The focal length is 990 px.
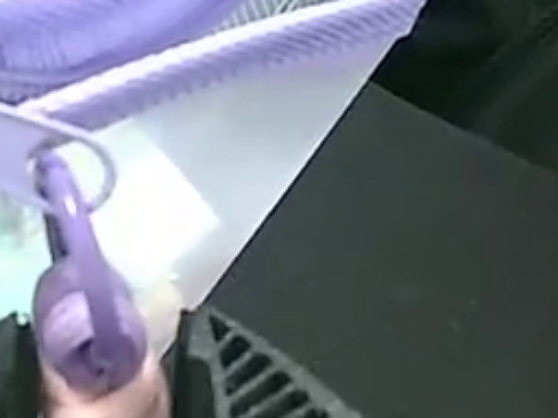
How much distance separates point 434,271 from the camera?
41.0 cm

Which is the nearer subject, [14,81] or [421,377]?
[14,81]

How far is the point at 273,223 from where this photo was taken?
407mm

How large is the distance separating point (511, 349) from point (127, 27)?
0.280m

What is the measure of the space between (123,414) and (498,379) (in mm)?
272

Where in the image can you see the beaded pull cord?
[90, 390]

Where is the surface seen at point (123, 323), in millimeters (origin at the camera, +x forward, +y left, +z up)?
(126, 20, -15)

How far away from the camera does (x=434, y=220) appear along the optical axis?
1.416ft

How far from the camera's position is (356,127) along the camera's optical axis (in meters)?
0.467

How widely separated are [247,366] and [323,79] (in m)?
0.062

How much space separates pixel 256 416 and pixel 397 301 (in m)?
0.285

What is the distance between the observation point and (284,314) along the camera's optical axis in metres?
0.374

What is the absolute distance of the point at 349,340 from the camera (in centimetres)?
37.3

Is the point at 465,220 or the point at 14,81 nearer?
the point at 14,81

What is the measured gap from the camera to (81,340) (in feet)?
0.404

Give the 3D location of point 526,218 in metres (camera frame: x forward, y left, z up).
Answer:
(0.446, -0.104, -0.004)

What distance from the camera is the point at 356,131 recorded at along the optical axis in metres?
0.464
